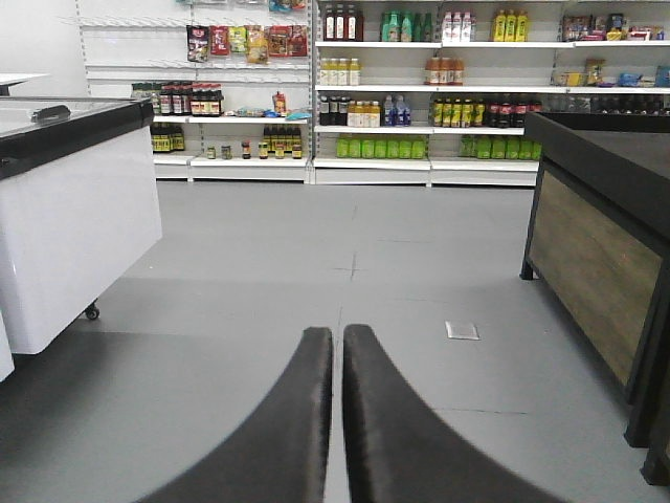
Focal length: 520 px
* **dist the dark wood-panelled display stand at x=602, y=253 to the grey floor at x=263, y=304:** 1.27 m
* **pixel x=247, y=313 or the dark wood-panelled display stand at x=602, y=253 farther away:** pixel x=247, y=313
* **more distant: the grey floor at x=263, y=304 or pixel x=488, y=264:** pixel x=488, y=264
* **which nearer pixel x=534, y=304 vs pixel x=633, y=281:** pixel x=633, y=281
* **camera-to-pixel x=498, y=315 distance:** 2.09 m
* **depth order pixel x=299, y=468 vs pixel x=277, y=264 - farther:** pixel x=277, y=264
